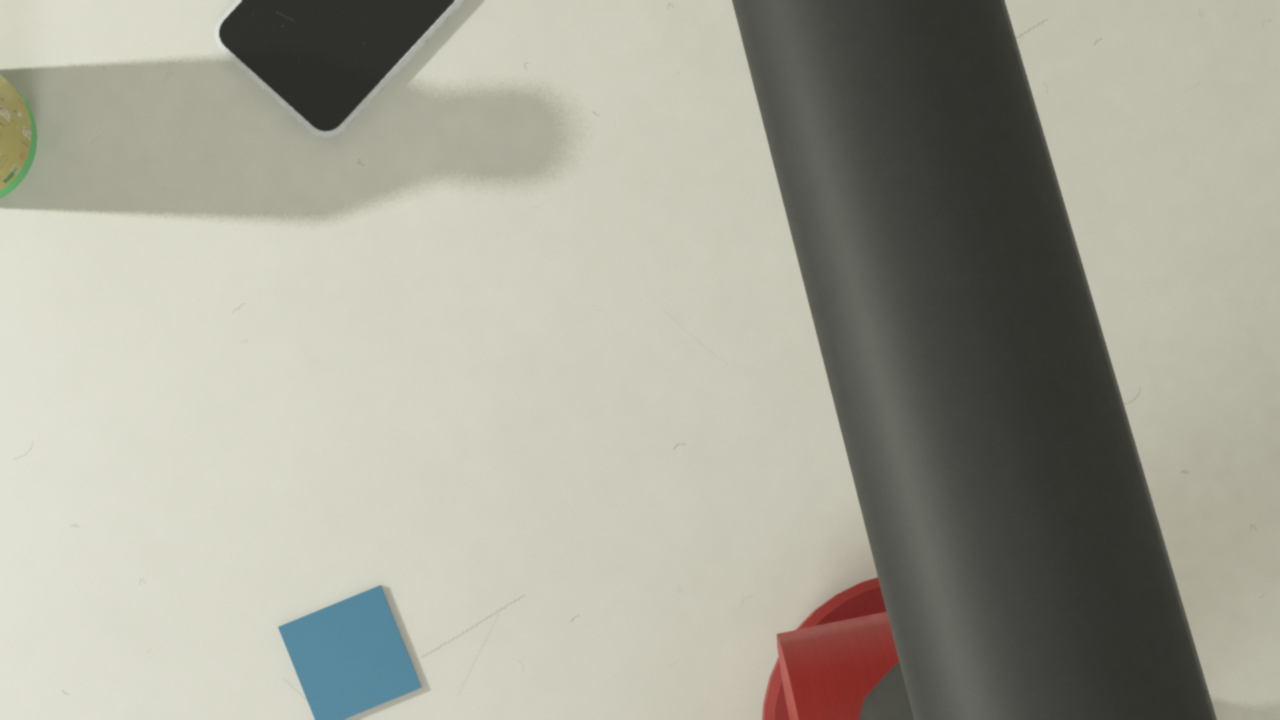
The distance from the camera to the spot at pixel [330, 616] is 1.5 m.
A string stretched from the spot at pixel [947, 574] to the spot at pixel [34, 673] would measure 0.7 m.
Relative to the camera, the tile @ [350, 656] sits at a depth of 1.5 m.
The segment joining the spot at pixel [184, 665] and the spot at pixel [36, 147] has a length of 0.2 m.
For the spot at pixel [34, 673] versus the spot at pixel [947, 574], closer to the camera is the spot at pixel [947, 574].
